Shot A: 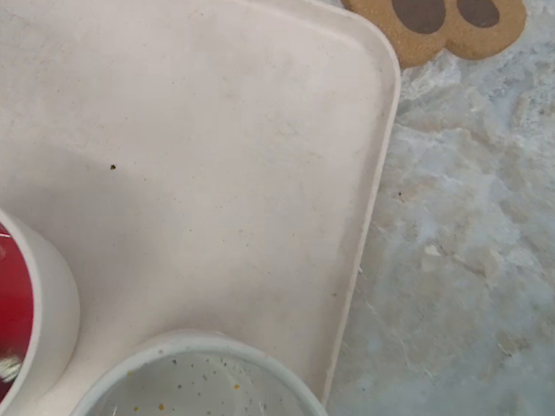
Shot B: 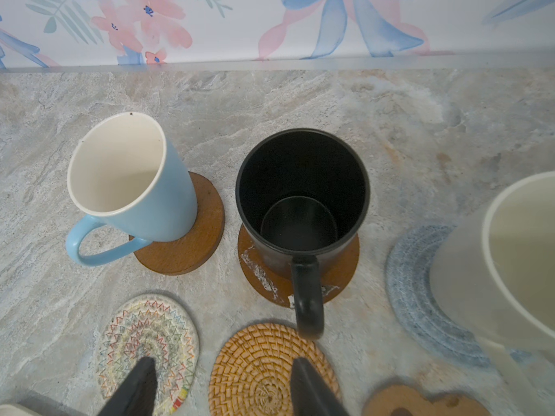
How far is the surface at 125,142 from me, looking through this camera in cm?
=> 21.5
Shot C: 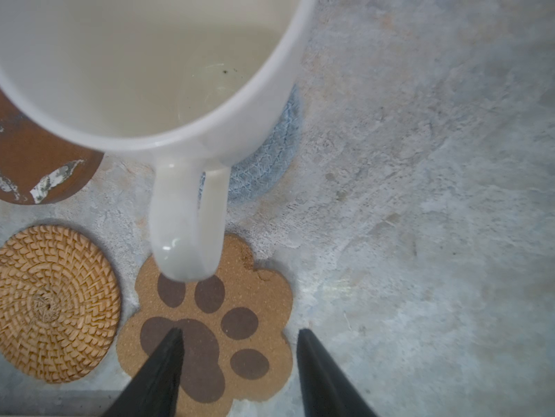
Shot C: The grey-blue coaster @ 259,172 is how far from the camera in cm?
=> 14.7
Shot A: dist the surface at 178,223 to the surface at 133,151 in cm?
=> 4.2
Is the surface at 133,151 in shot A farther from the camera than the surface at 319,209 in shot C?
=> yes
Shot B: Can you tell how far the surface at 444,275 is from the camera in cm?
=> 20.6
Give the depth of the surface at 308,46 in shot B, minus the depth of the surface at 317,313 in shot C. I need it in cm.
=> 20.7
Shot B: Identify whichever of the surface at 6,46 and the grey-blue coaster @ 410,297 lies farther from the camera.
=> surface at 6,46
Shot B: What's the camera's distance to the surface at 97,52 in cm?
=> 39.7
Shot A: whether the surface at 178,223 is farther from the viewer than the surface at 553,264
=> no
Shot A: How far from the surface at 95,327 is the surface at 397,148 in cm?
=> 18.1
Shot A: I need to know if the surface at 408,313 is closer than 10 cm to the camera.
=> no
